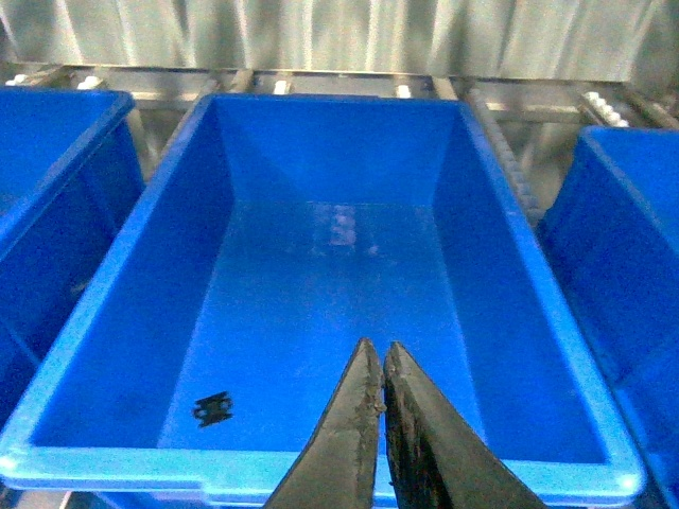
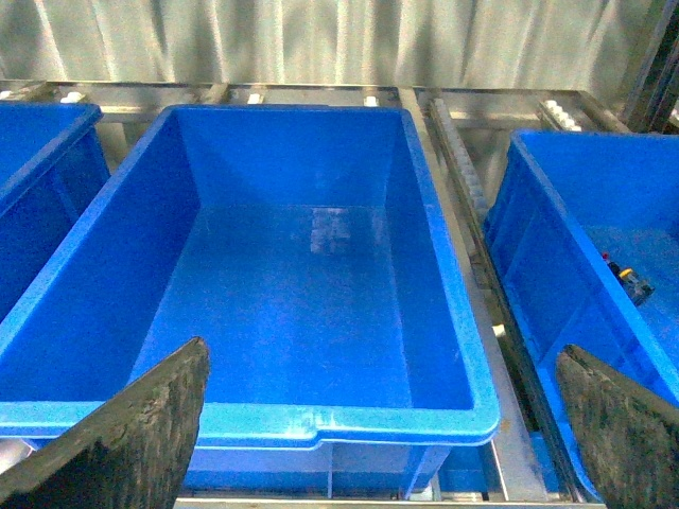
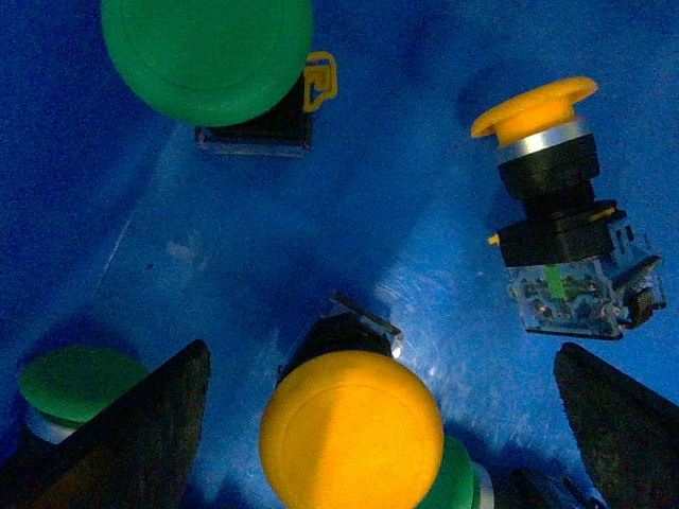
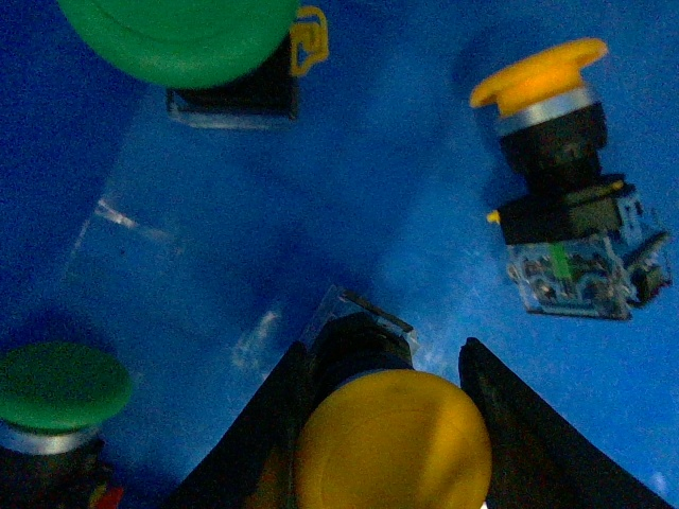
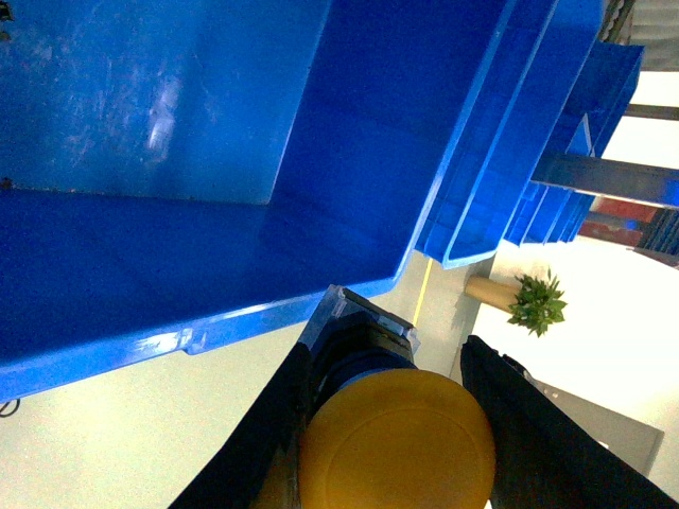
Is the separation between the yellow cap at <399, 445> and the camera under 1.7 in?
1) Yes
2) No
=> 2
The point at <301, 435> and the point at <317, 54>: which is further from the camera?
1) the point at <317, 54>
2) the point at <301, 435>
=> 1
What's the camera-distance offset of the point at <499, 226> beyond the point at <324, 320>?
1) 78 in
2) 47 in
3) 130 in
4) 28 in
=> 4
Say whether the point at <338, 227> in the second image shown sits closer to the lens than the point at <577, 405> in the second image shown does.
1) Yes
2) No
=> 2
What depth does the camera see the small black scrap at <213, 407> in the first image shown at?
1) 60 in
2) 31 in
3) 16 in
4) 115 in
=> 3
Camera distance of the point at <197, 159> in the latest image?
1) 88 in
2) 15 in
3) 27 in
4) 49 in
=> 2
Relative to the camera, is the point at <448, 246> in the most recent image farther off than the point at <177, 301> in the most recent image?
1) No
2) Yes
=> 2
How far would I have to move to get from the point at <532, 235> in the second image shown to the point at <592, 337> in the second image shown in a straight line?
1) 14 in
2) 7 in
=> 2
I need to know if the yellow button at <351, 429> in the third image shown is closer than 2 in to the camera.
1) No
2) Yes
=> 1
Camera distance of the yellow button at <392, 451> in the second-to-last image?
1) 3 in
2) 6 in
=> 1
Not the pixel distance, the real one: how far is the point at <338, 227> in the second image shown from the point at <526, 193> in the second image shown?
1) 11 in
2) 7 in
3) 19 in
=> 1
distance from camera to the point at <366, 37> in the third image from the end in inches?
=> 6 in.
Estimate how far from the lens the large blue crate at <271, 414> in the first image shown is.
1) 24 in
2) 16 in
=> 2
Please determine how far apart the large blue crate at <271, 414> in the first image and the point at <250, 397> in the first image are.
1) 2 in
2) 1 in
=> 2
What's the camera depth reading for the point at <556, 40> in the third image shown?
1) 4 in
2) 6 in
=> 2
